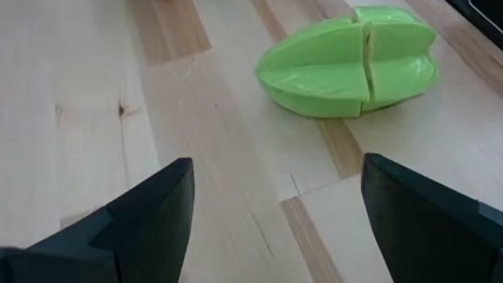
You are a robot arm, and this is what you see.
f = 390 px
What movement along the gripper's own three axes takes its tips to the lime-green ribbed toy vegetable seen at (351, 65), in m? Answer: 0.038 right, 0.015 up, 0.067 forward
